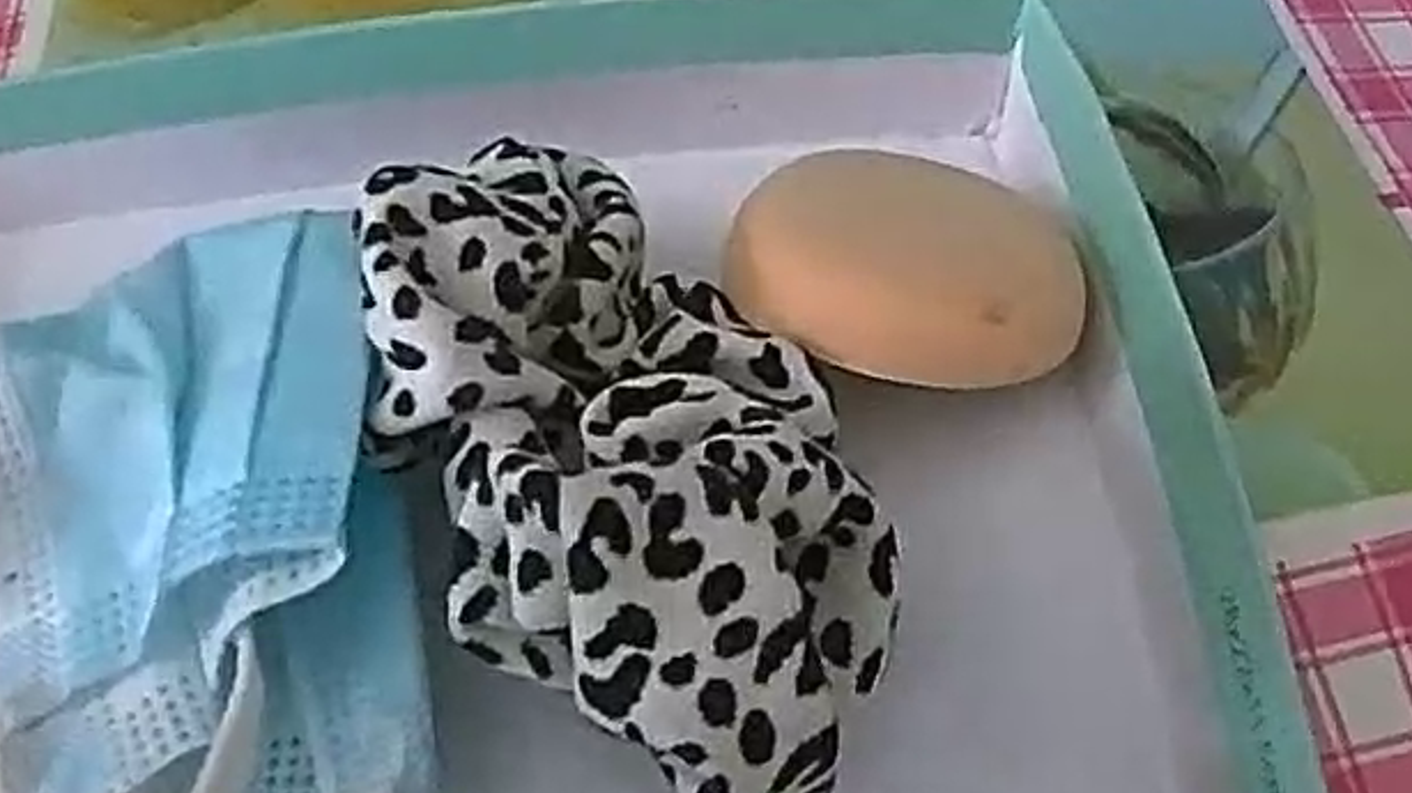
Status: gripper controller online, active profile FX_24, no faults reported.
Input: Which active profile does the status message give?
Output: FX_24
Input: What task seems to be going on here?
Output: Possibly sorting or picking up small items
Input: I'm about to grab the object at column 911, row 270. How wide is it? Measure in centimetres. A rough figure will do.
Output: 5 cm
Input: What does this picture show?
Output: A shallow box with a teal rim holds a blue face mask, a black-and-white spotted scrunchie and a smooth tan oval object, on a surface with a red-and-white checked pattern.
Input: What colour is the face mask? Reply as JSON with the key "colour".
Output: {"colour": "light blue"}
